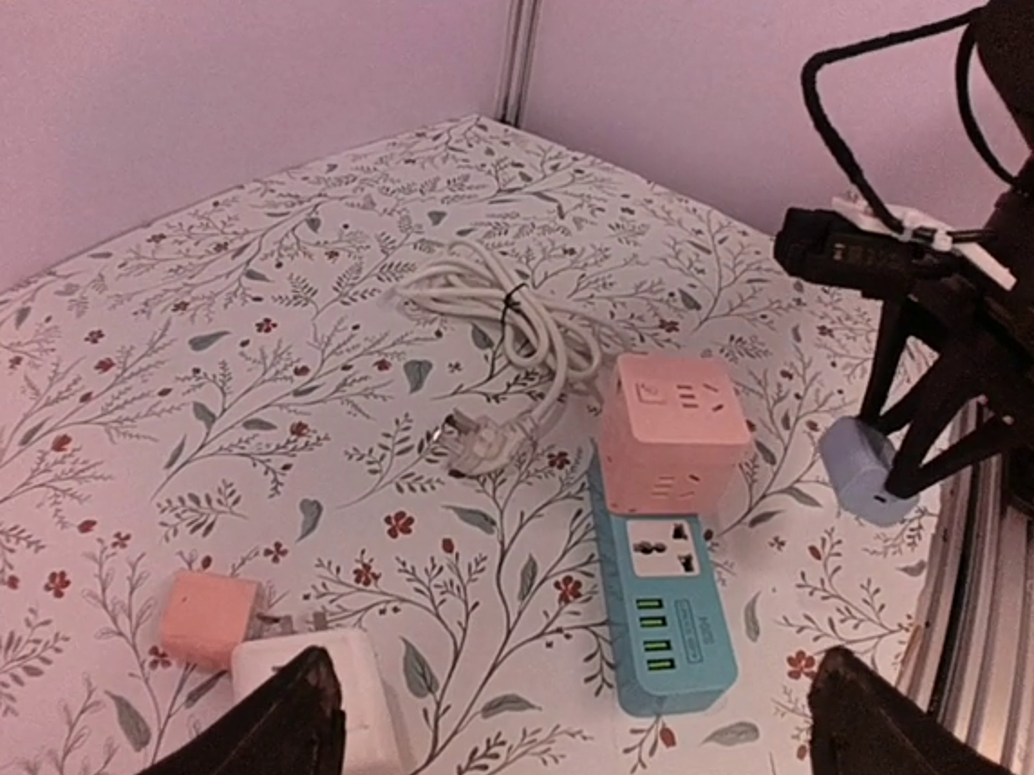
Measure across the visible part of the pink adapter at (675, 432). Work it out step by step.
Real size: about 7.9 cm
Edges: (675, 356), (675, 512)
Size in pixels = 512 - 356 = 156 px
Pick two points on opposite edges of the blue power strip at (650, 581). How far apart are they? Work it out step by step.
Real size: about 5.3 cm
Edges: (605, 588), (712, 573)
Size in pixels = sqrt((712 - 605)^2 + (588 - 573)^2) = 108 px
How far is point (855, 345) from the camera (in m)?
0.53
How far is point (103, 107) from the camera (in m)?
0.39
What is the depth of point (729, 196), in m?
0.75
